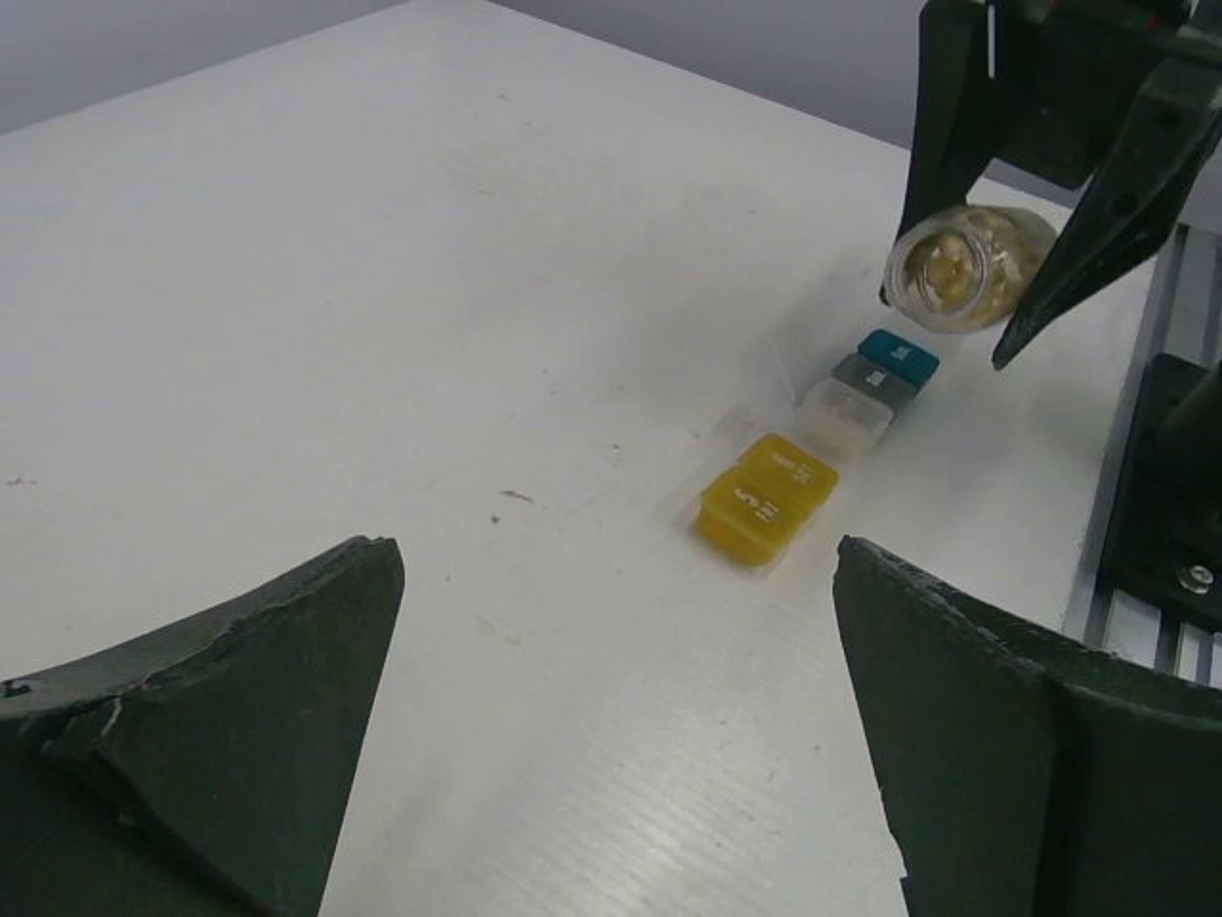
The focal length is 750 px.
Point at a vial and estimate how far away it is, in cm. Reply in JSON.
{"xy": [961, 268], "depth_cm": 27.9}
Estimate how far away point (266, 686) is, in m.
0.097
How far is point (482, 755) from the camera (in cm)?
26.6
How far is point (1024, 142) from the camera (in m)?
0.304
